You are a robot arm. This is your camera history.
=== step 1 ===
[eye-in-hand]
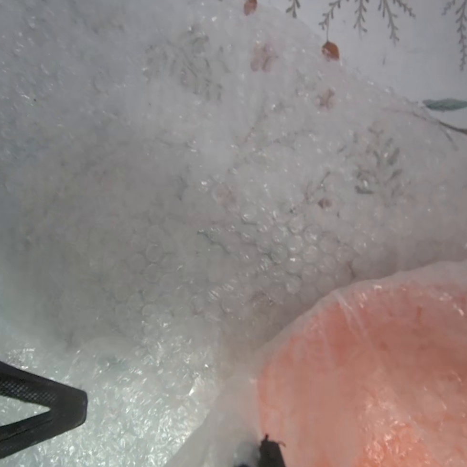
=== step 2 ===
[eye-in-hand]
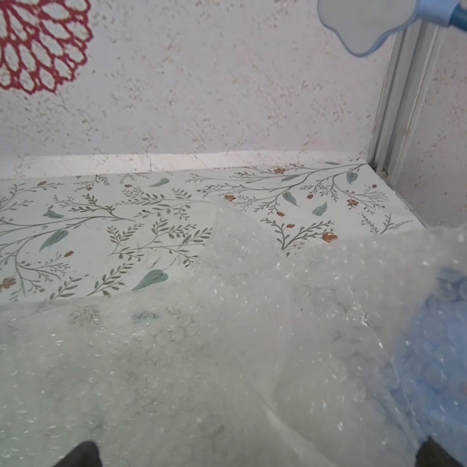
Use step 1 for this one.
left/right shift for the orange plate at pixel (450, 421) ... right 3.9 inches
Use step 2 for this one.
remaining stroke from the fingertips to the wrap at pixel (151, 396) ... 3.3 inches
